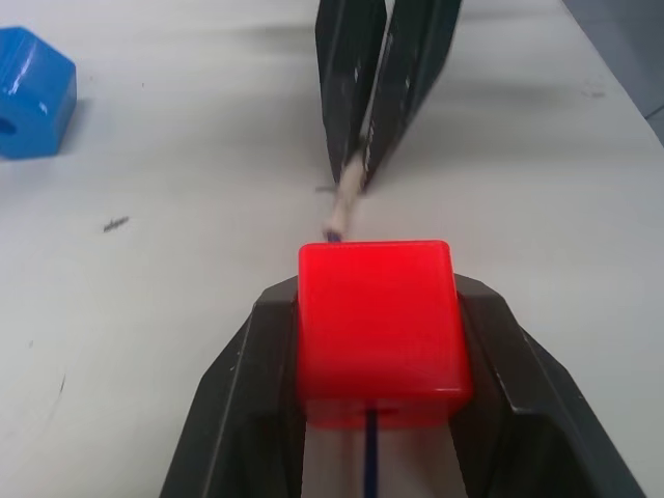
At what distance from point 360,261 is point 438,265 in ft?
0.047

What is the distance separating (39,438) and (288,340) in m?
0.071

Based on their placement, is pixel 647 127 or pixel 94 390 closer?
pixel 94 390

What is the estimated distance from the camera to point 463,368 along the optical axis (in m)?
0.067

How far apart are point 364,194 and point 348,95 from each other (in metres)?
0.028

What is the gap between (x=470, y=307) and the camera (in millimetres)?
73

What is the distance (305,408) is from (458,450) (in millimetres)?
30

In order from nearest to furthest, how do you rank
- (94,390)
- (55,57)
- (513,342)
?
(513,342), (94,390), (55,57)

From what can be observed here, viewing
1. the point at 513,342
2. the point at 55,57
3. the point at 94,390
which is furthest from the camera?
the point at 55,57

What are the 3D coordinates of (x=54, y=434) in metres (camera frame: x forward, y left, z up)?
(0.093, 0.064, -0.043)

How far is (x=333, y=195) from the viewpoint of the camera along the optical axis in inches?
4.67

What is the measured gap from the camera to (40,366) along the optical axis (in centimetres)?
10.2

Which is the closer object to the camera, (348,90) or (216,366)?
(216,366)

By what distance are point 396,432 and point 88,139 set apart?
14.1 cm

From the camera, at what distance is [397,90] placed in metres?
0.101

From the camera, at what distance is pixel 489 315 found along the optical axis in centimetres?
7.1

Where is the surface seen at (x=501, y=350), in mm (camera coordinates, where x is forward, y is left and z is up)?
(64, -27, -16)

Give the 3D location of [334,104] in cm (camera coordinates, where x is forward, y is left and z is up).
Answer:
(10.4, -0.1, 3.6)

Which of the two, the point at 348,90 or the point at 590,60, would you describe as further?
the point at 590,60

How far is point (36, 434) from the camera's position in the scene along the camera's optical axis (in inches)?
3.69

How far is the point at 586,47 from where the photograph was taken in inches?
6.05

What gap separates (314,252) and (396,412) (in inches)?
1.29

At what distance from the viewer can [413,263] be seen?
0.248 feet
